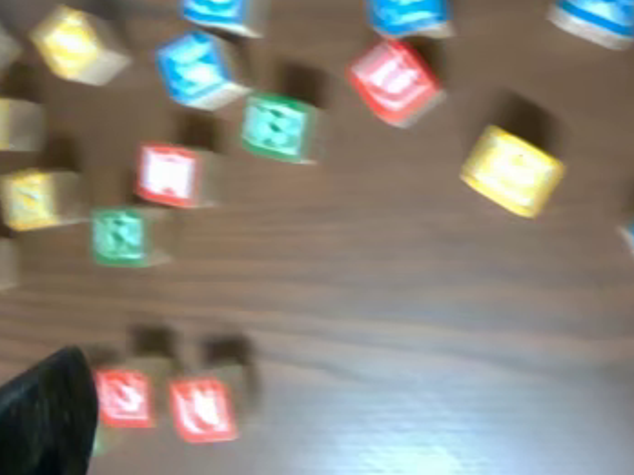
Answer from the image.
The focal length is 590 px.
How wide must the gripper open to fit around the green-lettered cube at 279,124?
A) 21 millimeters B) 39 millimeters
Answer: B)
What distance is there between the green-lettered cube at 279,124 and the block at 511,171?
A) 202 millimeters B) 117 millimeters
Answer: B)
